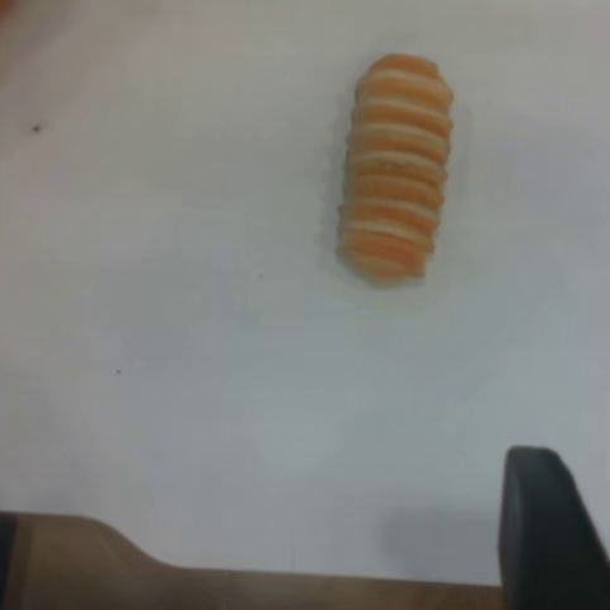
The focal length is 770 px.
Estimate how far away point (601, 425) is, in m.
0.464
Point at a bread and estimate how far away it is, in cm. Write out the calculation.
Pixel: (402, 126)
Endpoints: (347, 163), (446, 176)
Size in the image = sqrt((446 - 347)**2 + (176 - 163)**2) = 100 px
Actual size ~ 6.1 cm
Distance from the camera = focal length * actual size / size in the image = 770 * 6.1 / 100 = 47.0 cm
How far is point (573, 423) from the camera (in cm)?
46.4
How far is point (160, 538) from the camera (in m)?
0.446
